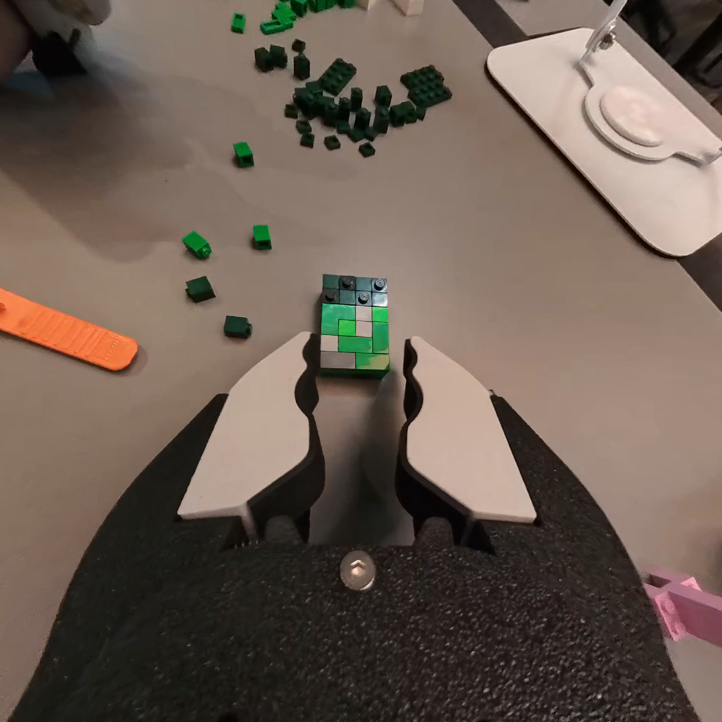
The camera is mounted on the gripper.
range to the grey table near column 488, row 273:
187 mm
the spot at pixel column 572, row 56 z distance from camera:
272 mm
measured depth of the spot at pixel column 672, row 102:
274 mm
